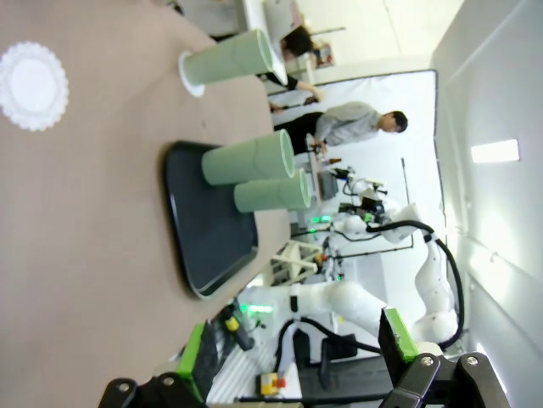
<question>In terms of distance from the camera, does the spot at pixel column 268, row 337 exceed the spot at pixel column 407, row 47? Write 1 for yes and 0 for no.</question>
<answer>0</answer>
<question>What's the distance between the spot at pixel column 407, row 47 and the spot at pixel column 36, row 176? (Unit: metres) No need to be exact.</question>
<answer>Approx. 5.34 m</answer>
<question>What's the range from the camera to the spot at pixel column 394, row 223? (Unit: metres) No need to be exact.</question>
<answer>Approx. 0.98 m</answer>
<question>Could you work out the distance between the spot at pixel column 394, row 223 and the spot at pixel column 256, row 254? (Unit: metres) No need to be exact.</question>
<answer>Approx. 0.51 m</answer>
<question>What's the z-distance of the spot at pixel column 152, row 57 from the camera? (Unit: metres) No need to be exact.</question>
<answer>Approx. 0.43 m</answer>
<question>From the camera, how far is the spot at pixel column 353, row 251? (Unit: metres) No need to be exact.</question>
<answer>Approx. 3.23 m</answer>
<question>How far does the spot at pixel column 256, row 254 lie from the point of view of this shot? (Unit: metres) No need to be exact.</question>
<answer>Approx. 0.75 m</answer>
<question>Depth estimate for the spot at pixel column 36, row 176, please. (Unit: metres) No need to be exact.</question>
<answer>Approx. 0.23 m</answer>
